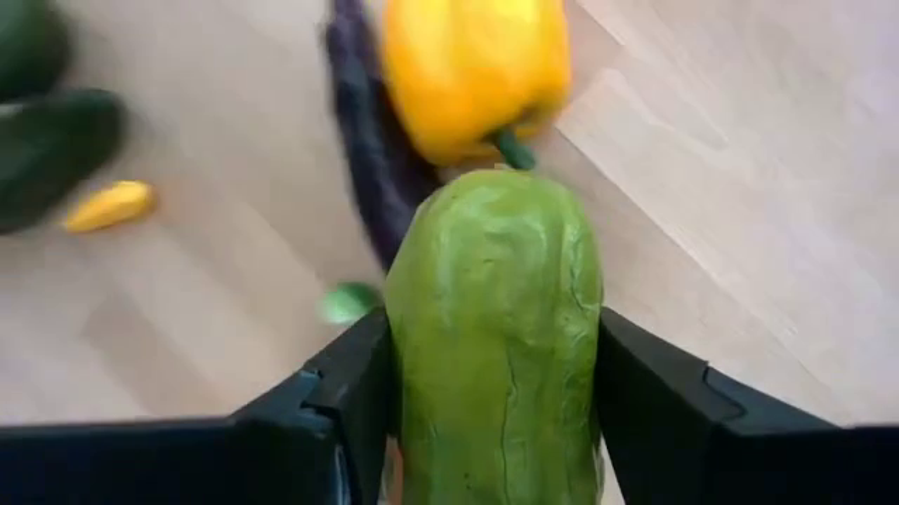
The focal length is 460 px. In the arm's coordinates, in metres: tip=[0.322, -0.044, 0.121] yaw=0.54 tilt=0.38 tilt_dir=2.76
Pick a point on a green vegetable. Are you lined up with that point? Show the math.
Green vegetable: at (495, 337)
Spot straight below the gripper: (493, 331)
Gap right in the picture ≈ 0.004 m
Gap up in the picture ≈ 0.005 m
Picture right, in the arm's axes = (cos(yaw), sin(yaw)) = (cos(0.54), sin(0.54)) = (0.858, 0.514)
Picture up, in the arm's axes = (-sin(yaw), cos(yaw)) = (-0.514, 0.858)
Move = gap right × picture right + gap up × picture up = 0.004 × (0.858, 0.514) + 0.005 × (-0.514, 0.858) = (0.001, 0.006) m
New position = tip + move = (0.322, -0.044) + (0.001, 0.006) = (0.323, -0.038) m
Distance to move = √(0.001² + 0.006²) = 0.006 m
Lined up (within 0.02 m)? 0.006 < 0.02, so yes
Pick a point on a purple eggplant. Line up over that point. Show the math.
Purple eggplant: at (368, 147)
Spot straight below the gripper: (493, 331)
Gap right in the picture ≈ -0.064 m
Gap up in the picture ≈ 0.058 m
Picture right, in the arm's axes = (cos(yaw), sin(yaw)) = (cos(0.54), sin(0.54)) = (0.858, 0.514)
Picture up, in the arm's axes = (-sin(yaw), cos(yaw)) = (-0.514, 0.858)
Move = gap right × picture right + gap up × picture up = -0.064 × (0.858, 0.514) + 0.058 × (-0.514, 0.858) = (-0.085, 0.017) m
New position = tip + move = (0.322, -0.044) + (-0.085, 0.017) = (0.237, -0.027) m
Distance to move = √((-0.085)² + 0.017²) = 0.087 m
Lined up already (within 0.02 m)? 0.087 ≥ 0.02, so no
